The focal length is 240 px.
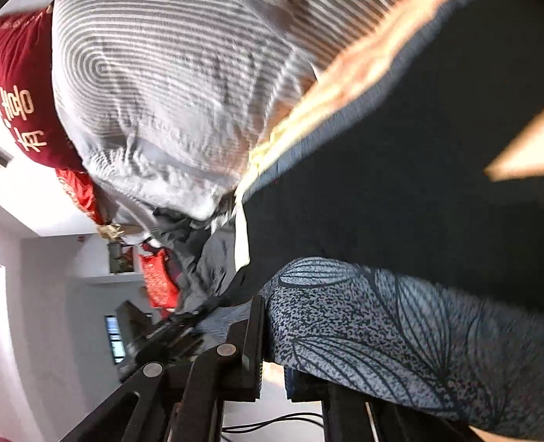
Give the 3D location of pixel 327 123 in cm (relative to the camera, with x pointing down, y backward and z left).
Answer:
(-14.2, -31.8, -7.9)

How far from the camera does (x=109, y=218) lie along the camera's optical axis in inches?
41.89

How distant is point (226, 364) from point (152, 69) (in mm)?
465

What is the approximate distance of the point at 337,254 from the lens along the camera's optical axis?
0.29 m

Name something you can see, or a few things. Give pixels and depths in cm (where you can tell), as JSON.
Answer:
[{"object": "red cushion", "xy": [20, 94]}, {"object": "striped quilt", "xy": [168, 94], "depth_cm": 38.1}, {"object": "pants", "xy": [413, 179], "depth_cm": 19.9}]

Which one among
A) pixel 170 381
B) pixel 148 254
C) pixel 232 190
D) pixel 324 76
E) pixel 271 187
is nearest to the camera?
pixel 170 381

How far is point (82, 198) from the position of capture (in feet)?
2.71

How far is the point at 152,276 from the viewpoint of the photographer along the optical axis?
4.991 feet

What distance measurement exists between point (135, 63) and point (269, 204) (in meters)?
0.39

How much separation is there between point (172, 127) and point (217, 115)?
0.12 metres

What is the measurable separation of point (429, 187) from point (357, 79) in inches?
7.42

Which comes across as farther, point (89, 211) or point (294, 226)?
point (89, 211)

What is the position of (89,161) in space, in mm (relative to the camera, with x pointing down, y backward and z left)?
(-215, -596, 595)

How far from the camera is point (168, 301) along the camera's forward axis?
1.41 metres

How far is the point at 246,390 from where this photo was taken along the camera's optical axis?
6.0cm

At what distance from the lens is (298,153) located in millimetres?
376

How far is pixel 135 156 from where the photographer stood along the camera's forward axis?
22.87 inches

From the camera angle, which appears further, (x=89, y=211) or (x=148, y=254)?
(x=148, y=254)
